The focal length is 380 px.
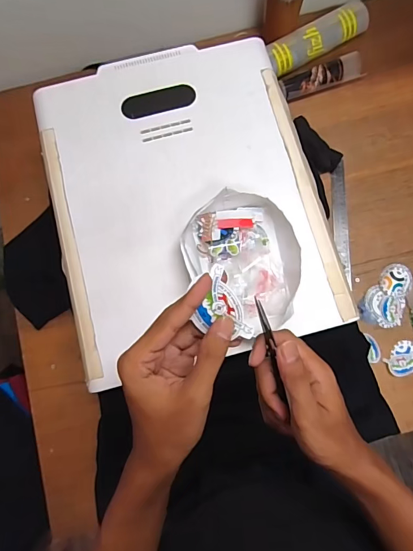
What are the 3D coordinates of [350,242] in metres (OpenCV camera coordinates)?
(0.281, -0.064, 0.737)

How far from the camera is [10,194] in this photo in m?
0.789

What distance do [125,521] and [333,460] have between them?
173 millimetres

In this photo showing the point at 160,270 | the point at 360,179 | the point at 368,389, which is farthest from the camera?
the point at 360,179

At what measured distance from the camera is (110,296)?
0.562 m

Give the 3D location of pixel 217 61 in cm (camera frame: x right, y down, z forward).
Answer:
(1.8, -35.5, 62.7)

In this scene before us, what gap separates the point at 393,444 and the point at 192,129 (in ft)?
4.386

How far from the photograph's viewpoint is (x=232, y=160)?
600mm

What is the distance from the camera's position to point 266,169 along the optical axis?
596mm

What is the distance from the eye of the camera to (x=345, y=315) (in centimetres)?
54.5

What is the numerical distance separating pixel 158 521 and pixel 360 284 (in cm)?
55.4

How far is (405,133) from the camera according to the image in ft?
2.525

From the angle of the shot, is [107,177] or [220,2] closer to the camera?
[107,177]

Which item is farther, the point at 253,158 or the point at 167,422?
the point at 253,158

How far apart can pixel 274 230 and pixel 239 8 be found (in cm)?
56.2

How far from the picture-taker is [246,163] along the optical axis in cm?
59.9

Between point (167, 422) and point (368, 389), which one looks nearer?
point (167, 422)

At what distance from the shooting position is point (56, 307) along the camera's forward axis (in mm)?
721

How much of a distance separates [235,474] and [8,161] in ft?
2.441

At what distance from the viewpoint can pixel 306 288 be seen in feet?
1.803

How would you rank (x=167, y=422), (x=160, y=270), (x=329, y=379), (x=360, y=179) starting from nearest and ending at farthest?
(x=167, y=422)
(x=329, y=379)
(x=160, y=270)
(x=360, y=179)

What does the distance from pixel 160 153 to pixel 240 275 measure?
0.238 m

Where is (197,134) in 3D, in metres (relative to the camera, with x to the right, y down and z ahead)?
(-0.014, -0.225, 0.606)
